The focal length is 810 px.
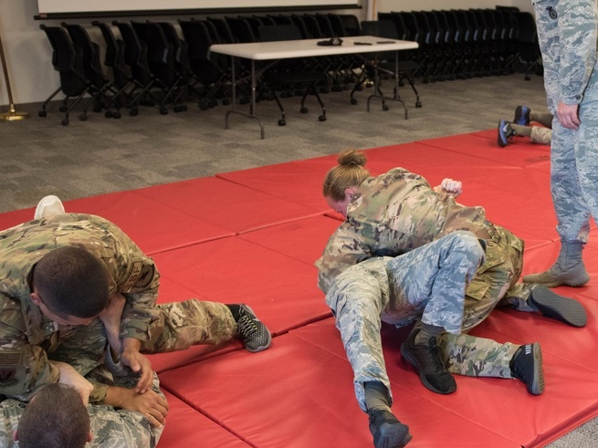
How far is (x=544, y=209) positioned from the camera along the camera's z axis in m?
5.02

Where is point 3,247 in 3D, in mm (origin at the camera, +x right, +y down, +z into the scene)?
(-853, 68, 2341)

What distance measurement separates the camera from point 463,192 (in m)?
5.45

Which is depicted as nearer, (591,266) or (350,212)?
(350,212)

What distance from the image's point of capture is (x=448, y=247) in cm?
282

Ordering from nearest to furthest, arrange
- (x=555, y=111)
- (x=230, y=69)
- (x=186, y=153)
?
(x=555, y=111)
(x=186, y=153)
(x=230, y=69)

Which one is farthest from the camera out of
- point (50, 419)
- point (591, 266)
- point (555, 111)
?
point (591, 266)

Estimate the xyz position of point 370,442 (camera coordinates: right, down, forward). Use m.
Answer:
(0.23, 0.71, 2.67)

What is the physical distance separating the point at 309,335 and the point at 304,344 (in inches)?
3.3

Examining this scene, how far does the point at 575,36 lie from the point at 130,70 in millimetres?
5969

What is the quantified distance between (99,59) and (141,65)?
0.43 m

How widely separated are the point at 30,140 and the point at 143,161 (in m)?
1.47

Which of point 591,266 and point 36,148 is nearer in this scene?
point 591,266

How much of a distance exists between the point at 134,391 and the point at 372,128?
5544 mm

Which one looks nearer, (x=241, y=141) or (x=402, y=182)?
(x=402, y=182)

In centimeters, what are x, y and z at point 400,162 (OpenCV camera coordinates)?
(78, -47, 628)

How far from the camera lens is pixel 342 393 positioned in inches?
117

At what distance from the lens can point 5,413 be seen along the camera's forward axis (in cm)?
237

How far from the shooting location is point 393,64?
32.3 ft

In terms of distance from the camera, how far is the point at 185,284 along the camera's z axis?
3910 mm

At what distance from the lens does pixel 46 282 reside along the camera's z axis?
2.09 metres

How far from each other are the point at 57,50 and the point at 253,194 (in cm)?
357

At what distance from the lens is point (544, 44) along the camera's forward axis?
3.41 m
